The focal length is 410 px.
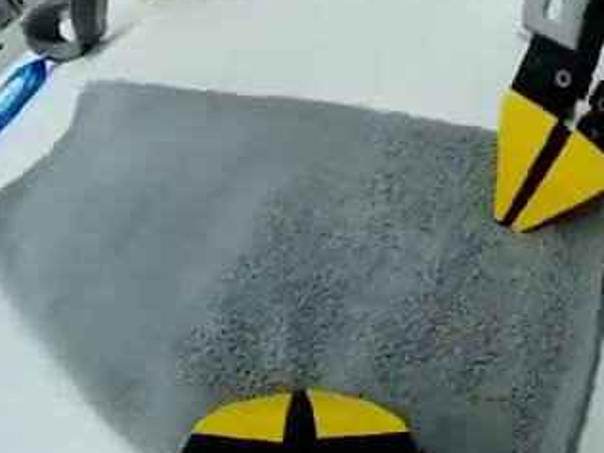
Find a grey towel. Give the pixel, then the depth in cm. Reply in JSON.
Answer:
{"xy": [293, 258], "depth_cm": 15.3}

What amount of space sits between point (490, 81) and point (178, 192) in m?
0.181

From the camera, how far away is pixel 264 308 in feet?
0.469

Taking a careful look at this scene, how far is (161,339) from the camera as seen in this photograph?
146 millimetres

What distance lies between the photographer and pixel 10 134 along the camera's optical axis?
405 mm

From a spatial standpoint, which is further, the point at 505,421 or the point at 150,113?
the point at 150,113

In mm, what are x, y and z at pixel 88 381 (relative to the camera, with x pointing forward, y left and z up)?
(147, 91, -67)

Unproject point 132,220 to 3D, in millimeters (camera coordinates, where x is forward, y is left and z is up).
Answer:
(196, 87, 2)

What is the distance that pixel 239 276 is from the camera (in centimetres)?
15.5

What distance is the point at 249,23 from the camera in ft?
1.138

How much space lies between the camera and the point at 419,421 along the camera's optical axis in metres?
0.105

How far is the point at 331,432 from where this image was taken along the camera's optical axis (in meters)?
0.082

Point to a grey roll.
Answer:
(64, 16)

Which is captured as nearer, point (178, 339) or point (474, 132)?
point (178, 339)

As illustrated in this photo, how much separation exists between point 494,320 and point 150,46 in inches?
17.03

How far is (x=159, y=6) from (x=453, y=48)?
0.475 meters

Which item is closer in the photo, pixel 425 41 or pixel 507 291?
pixel 507 291

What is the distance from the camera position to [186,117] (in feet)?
0.796

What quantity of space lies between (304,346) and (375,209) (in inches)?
2.41
